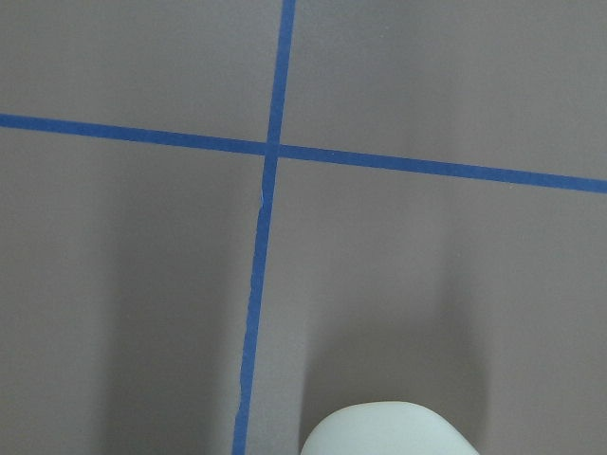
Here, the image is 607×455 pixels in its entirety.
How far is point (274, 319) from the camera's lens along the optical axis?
1.118ft

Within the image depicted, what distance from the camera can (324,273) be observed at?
342 mm

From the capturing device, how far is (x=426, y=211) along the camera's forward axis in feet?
1.12

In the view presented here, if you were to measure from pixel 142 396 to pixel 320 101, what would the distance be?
0.27 meters

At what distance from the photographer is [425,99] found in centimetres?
34.2

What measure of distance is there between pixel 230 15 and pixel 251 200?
0.472 feet

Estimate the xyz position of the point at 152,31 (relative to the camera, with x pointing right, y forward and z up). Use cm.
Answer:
(-11.7, 33.8, 15.0)

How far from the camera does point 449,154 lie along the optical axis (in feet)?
1.12

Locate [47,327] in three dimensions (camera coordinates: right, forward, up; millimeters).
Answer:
(-198, 338, -78)

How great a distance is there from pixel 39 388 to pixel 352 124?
1.040ft

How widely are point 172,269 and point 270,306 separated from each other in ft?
0.27

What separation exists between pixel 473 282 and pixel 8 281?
0.36 metres

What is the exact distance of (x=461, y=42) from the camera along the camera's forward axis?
343mm

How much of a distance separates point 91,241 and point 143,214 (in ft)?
0.15

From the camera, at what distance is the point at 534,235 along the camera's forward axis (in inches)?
13.59

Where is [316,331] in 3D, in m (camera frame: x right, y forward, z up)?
(0.009, 0.342, -0.082)

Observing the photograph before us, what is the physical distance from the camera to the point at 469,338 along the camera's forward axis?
1.130ft

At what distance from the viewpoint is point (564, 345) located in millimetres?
346
